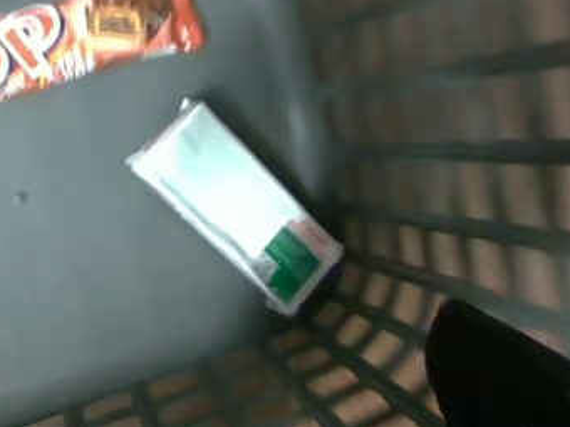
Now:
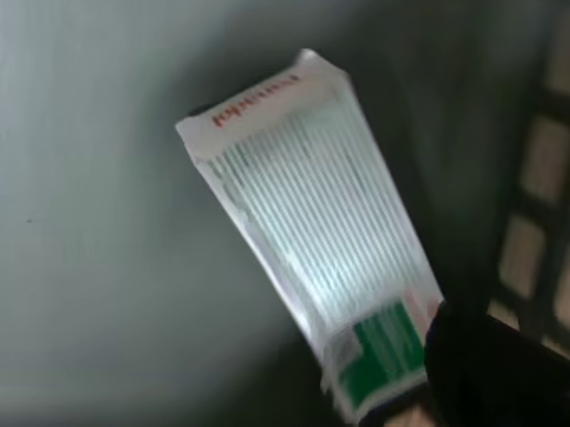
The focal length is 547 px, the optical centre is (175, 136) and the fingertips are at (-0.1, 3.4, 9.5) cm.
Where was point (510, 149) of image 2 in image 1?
[325, 119]
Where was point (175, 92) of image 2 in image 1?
[121, 145]
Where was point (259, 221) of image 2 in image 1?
[189, 199]
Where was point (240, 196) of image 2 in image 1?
[173, 187]
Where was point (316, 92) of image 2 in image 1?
[192, 118]
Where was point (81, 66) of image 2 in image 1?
[65, 144]
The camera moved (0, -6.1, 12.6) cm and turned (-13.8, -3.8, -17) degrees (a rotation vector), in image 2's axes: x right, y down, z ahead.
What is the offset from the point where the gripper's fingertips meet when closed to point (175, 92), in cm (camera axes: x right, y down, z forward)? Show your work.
In image 1: (121, 145)
Lens distortion: small
Corrected for the turn = (121, 145) rotated by (13.8, 3.8, 17) degrees = (176, 2)
Disparity in y = 2 - 92 = -90 px
Pixels from centre = 2 - 136 = -134 px
Depth = (focal length * move down - pixels from centre * move ahead) / disparity = (547 * (-6.1) - (-134) * 12.6) / (-90) = (-3336.7 - (-1688.4)) / (-90) = -1648.3 / (-90) = 18.3 cm
Right of the camera = (x - centre x) * depth / focal length = (175 - 175) * 18.3 / 547 = 0.0 cm
Down from the camera = (y - centre y) * depth / focal length = (92 - 136) * 18.3 / 547 = -1.5 cm
From the fingertips = (right, down, depth) - fingertips = (0.0, -1.5, 18.3) - (-0.1, 3.4, 9.5) = (0.1, -4.9, 8.8) cm
Would the fingertips close on that exact spot? no
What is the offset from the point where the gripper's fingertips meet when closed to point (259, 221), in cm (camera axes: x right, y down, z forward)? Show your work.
In image 1: (189, 199)
Lens distortion: small
Corrected for the turn = (189, 199) rotated by (13.8, 3.8, 17) degrees = (225, 75)
Disparity in y = 75 - 221 = -146 px
Pixels from centre = 75 - 136 = -61 px
Depth = (focal length * move down - pixels from centre * move ahead) / disparity = (547 * (-6.1) - (-61) * 12.6) / (-146) = (-3336.7 - (-768.6)) / (-146) = -2568.1 / (-146) = 17.6 cm
Right of the camera = (x - centre x) * depth / focal length = (259 - 175) * 17.6 / 547 = 2.7 cm
Down from the camera = (y - centre y) * depth / focal length = (221 - 136) * 17.6 / 547 = 2.7 cm
From the fingertips = (right, down, depth) - fingertips = (2.7, 2.7, 17.6) - (-0.1, 3.4, 9.5) = (2.8, -0.7, 8.1) cm
Would the fingertips close on that exact spot? no
